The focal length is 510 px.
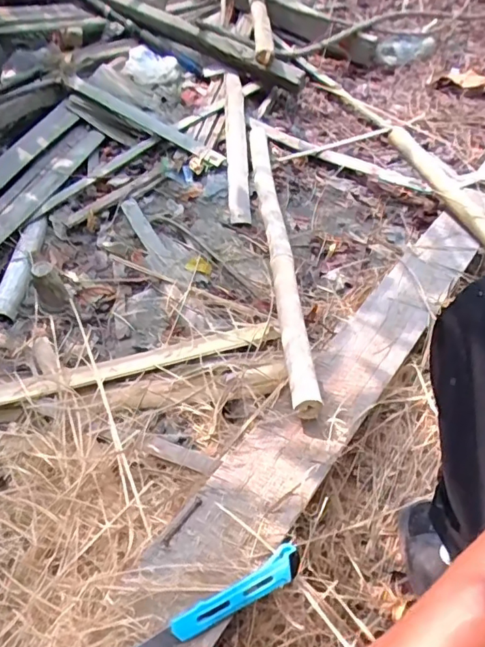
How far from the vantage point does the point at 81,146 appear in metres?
1.27

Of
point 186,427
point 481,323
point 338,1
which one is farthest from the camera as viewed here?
point 338,1

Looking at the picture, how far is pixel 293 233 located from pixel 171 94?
67.4 centimetres

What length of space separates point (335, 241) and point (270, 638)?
2.433 feet

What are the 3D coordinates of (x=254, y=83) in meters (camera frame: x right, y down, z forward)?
(0.034, -0.695, 1.481)

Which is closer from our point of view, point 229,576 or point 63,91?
point 229,576

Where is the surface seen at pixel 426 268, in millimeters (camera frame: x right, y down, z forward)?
(316, -94, 880)

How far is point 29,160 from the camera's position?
120.8cm

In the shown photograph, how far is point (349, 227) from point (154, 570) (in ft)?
2.64

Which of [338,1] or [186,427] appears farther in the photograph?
[338,1]

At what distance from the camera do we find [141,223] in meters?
1.07

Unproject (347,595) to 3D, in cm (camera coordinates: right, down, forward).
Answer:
(13.1, 34.0, 64.1)

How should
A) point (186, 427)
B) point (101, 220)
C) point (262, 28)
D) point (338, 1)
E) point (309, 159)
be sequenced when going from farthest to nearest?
point (338, 1)
point (262, 28)
point (309, 159)
point (101, 220)
point (186, 427)

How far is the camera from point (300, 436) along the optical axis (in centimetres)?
64.4

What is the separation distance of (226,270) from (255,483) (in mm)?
503

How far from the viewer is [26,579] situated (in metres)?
0.61

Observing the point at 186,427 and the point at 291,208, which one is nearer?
the point at 186,427

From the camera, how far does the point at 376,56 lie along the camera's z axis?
1646 mm

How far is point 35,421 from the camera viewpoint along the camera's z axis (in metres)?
0.78

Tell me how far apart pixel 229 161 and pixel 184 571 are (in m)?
0.93

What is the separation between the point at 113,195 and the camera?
3.719ft

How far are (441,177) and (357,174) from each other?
0.674ft

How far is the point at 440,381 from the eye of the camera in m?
0.48
